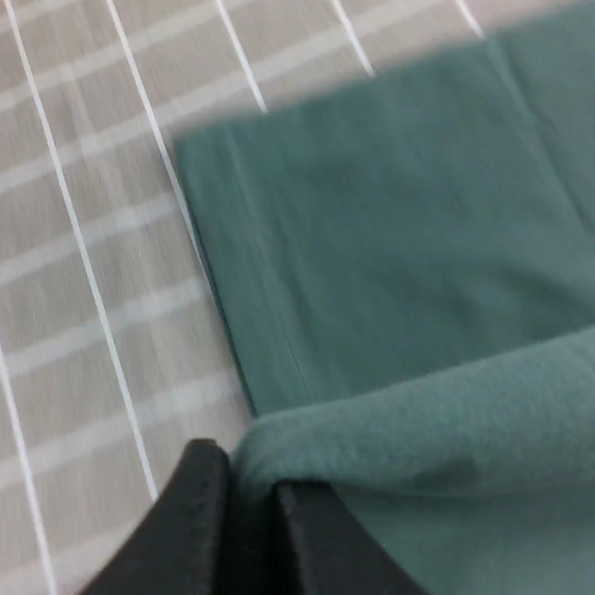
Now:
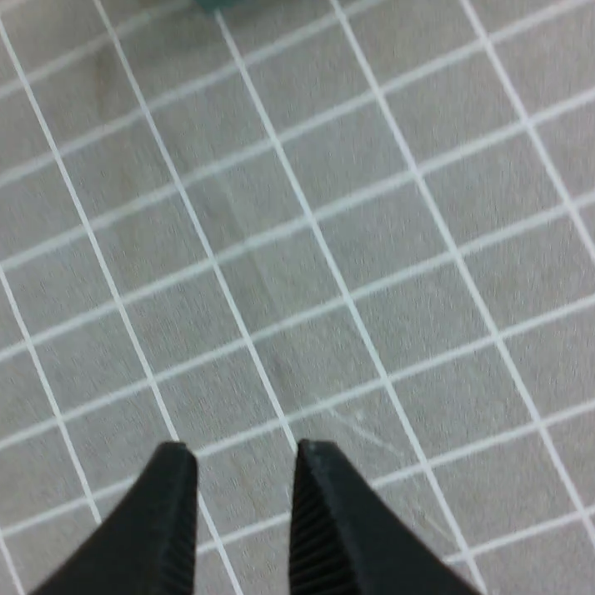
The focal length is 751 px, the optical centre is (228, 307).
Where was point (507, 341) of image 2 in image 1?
out of view
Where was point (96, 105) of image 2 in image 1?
out of view
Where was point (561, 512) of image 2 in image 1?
out of view
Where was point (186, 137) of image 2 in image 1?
out of view
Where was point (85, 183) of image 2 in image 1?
out of view
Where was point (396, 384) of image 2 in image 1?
out of view
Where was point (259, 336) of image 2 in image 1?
out of view
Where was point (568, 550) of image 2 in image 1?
out of view
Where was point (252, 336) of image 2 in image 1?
out of view
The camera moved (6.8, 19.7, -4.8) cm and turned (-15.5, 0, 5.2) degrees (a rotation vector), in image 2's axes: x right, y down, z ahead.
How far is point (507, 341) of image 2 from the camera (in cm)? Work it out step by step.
In image 1: out of view, so can't triangulate
Depth ≈ 30.7 cm
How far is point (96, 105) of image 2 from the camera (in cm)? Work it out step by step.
In image 1: out of view, so can't triangulate
Depth ≈ 34.9 cm
